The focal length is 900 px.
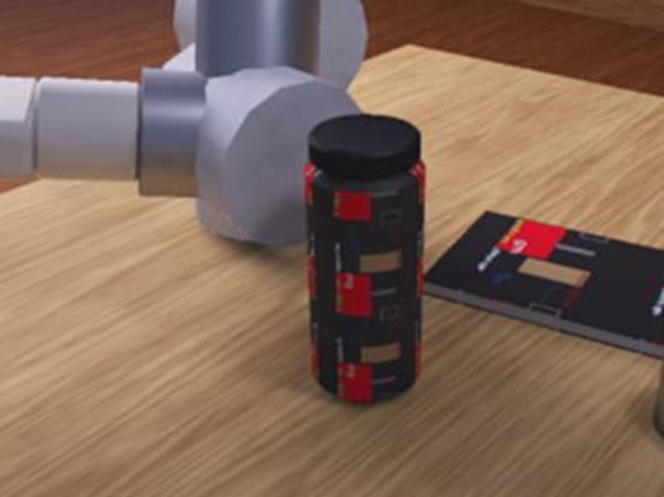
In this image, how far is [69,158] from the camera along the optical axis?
51.3 cm

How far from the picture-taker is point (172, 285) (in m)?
0.627

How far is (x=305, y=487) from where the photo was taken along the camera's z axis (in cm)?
45.3

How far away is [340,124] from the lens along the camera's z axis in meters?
0.469

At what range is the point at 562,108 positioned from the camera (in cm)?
92.4

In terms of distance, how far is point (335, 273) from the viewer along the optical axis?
1.533 ft

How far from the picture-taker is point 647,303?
0.575 m

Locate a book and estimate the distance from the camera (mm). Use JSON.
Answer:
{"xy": [572, 282], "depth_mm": 599}

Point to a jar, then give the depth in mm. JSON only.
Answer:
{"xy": [365, 255], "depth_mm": 457}
